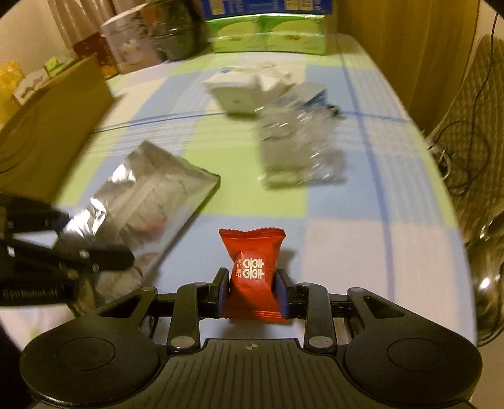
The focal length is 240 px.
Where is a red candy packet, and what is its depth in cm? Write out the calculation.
Location: (254, 250)
Opposite edges: (252, 230), (252, 319)
Span in pixels = 319 - 230 = 89 px
Physical span ~ 5.4 cm
Depth = focal length * physical span / span in pixels = 240 * 5.4 / 89 = 14.6 cm
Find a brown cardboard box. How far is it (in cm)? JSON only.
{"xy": [74, 112], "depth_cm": 30.9}
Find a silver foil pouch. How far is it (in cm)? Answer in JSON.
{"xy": [154, 191], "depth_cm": 18.6}
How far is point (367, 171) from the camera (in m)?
0.224
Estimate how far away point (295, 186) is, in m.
0.226
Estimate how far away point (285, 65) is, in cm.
38.0
